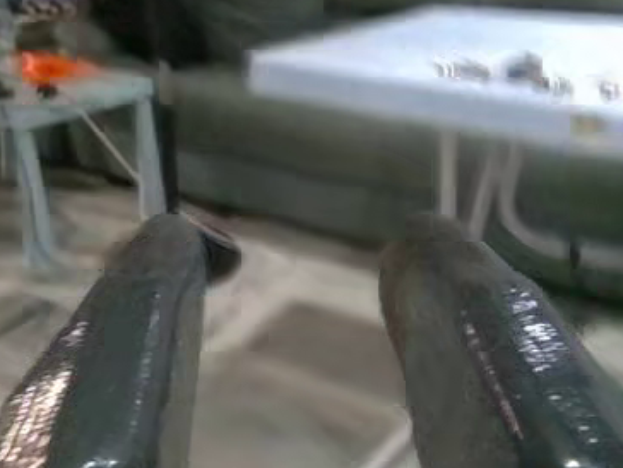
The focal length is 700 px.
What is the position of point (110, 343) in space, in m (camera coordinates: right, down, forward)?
(-0.019, 0.010, 0.065)

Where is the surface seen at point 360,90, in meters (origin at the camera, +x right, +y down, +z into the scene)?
(0.054, -0.164, 0.799)

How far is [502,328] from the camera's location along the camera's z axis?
71 millimetres

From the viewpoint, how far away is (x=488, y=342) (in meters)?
0.070

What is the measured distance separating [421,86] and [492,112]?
81mm

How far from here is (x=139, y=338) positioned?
6.6 cm

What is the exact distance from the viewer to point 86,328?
6.7 cm

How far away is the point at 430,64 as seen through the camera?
33.88 inches

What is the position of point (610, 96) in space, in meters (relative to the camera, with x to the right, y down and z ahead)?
(0.301, -0.140, 0.736)

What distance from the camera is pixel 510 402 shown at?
0.211 ft

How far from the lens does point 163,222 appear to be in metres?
0.097

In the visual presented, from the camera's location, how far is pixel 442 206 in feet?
3.567

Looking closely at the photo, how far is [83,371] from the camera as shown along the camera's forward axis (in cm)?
6.2
